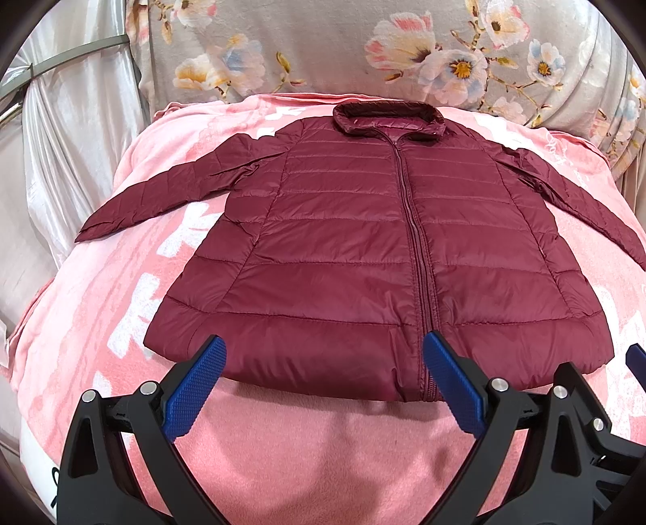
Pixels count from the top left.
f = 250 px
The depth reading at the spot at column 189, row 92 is 546 mm.
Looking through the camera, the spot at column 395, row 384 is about 144 mm away.
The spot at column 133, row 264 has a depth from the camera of 285 mm.
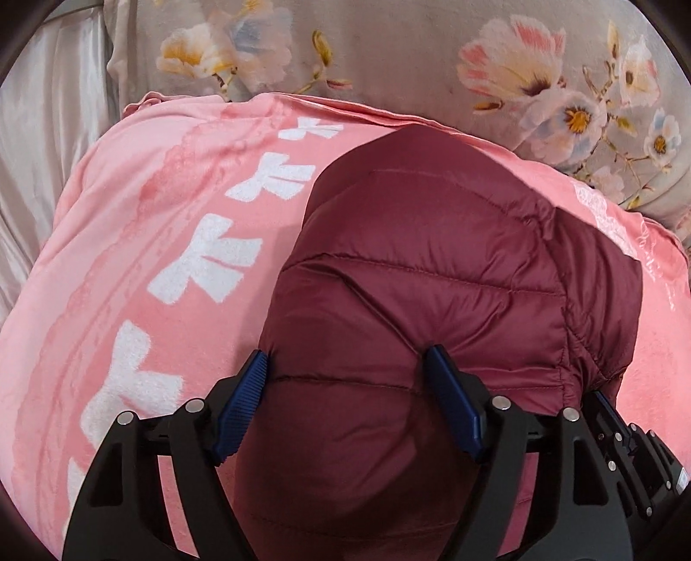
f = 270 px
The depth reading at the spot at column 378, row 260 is 119 mm.
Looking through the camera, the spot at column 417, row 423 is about 89 mm away.
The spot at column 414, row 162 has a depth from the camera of 143 mm.
